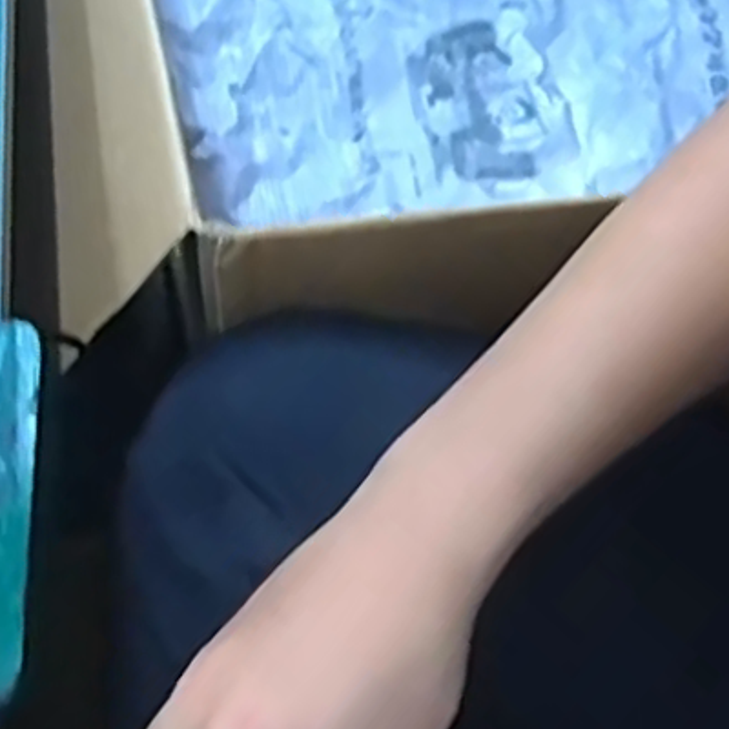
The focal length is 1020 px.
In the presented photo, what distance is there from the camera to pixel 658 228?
0.34 metres

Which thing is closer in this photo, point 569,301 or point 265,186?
point 569,301

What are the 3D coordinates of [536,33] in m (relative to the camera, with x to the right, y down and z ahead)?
(0.106, -0.206, 0.638)

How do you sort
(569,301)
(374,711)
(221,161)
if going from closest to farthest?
(374,711) < (569,301) < (221,161)

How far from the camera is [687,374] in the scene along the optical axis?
0.33 m

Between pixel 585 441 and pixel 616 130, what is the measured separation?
1.108ft

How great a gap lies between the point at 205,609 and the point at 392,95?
1.169ft

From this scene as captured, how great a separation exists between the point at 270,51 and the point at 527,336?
338mm

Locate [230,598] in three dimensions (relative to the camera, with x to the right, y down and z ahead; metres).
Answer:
(-0.050, 0.086, 0.375)

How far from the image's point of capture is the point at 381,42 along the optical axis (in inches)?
24.47

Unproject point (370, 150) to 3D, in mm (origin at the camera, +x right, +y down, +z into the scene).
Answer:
(3, -128, 604)

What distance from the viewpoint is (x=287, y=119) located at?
1.968ft

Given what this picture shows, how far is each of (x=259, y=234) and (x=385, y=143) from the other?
22.7 centimetres

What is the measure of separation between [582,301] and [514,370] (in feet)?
0.10

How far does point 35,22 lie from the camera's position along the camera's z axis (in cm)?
48.1

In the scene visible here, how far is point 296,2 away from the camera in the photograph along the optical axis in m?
0.62

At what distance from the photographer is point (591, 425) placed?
1.066 feet

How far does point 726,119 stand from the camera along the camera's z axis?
346 mm

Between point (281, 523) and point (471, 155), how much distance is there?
0.964 ft

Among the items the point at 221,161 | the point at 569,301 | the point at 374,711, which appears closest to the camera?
the point at 374,711

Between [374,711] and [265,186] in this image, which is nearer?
[374,711]

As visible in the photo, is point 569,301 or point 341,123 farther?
point 341,123

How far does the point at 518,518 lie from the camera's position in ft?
1.04
